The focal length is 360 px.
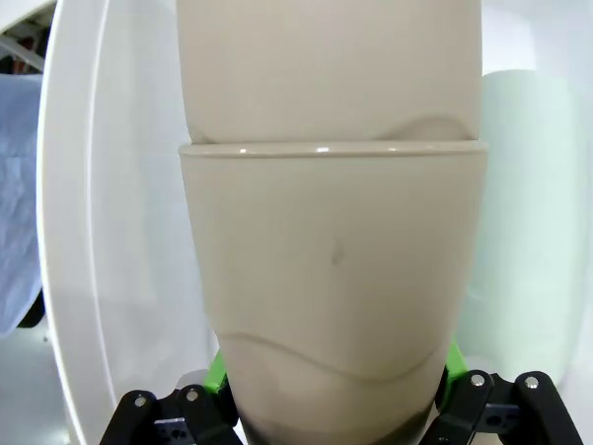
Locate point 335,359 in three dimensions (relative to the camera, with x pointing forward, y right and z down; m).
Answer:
(0.074, 0.009, 0.030)

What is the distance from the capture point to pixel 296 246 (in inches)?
2.61

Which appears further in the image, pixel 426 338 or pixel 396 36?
pixel 426 338

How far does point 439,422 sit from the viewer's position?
76 mm

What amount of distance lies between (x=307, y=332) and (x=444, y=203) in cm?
3.8

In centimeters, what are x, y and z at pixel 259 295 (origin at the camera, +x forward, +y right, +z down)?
(7.3, -0.8, 1.5)

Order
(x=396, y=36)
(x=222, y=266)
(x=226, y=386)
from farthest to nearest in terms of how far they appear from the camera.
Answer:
(x=226, y=386) → (x=222, y=266) → (x=396, y=36)

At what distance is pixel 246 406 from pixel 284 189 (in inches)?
2.59

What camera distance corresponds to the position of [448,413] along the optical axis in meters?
0.078

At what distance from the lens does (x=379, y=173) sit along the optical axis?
0.060m

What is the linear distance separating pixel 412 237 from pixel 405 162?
0.015 metres

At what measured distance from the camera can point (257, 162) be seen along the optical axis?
0.205ft

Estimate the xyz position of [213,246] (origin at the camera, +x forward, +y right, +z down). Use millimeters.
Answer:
(75, -18, 5)

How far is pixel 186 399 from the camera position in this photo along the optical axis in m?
0.091

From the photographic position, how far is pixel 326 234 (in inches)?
2.54

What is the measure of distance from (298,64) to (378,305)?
4.9cm

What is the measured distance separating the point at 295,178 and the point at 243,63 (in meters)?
0.023

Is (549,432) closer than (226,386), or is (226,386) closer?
(549,432)

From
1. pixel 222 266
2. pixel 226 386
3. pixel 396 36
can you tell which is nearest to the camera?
pixel 396 36

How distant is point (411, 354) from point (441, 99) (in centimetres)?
5.8

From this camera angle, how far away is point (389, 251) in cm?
6.6

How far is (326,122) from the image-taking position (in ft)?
0.198
